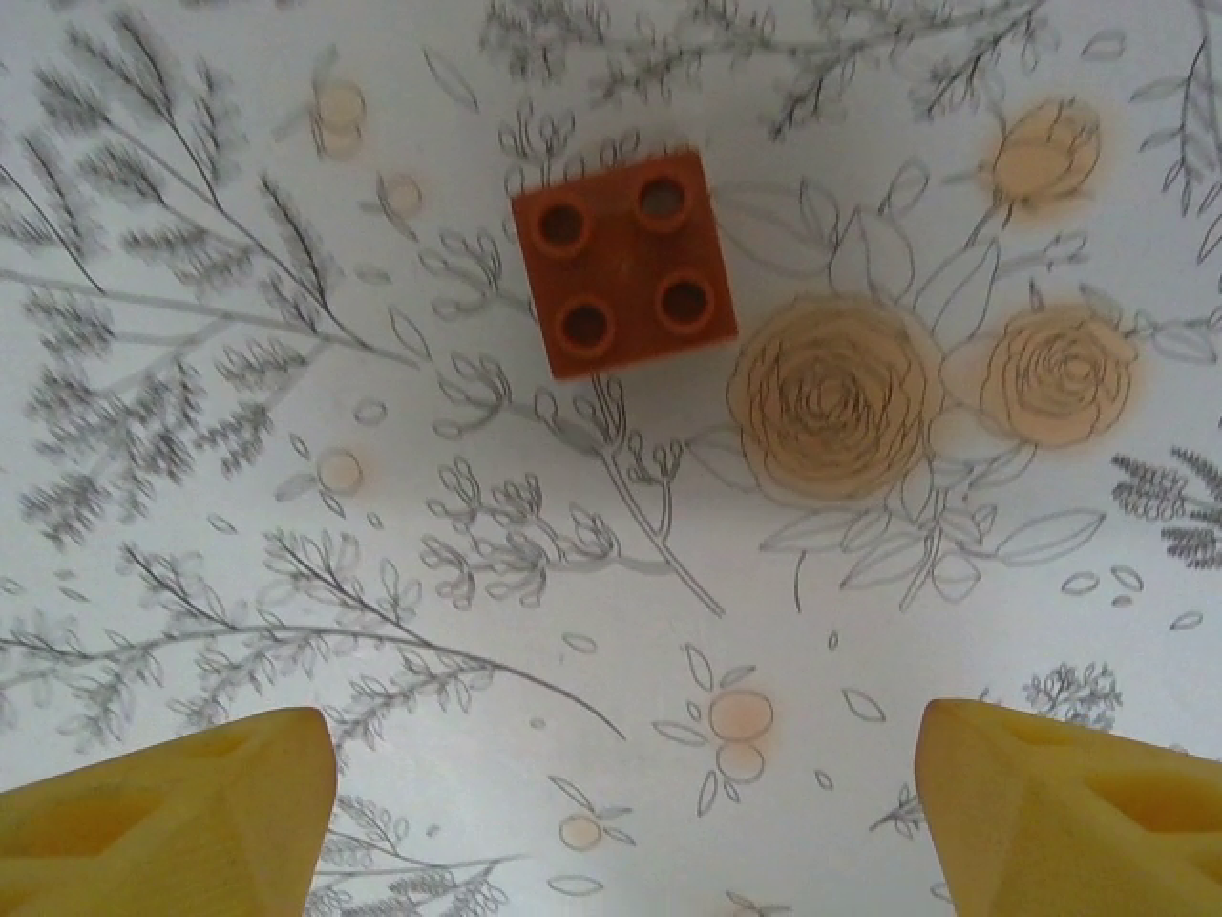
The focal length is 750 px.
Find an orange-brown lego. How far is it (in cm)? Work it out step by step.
Pixel: (621, 249)
Opposite edges: (603, 172), (648, 360)
Size in the image = sqrt((648 - 603)^2 + (360 - 172)^2) = 193 px
Real size: about 3.0 cm
Distance = focal length * real size / size in the image = 750 * 3.0 / 193 = 11.7 cm
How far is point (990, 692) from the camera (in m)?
0.15
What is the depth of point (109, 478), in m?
0.15
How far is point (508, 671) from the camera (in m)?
0.15
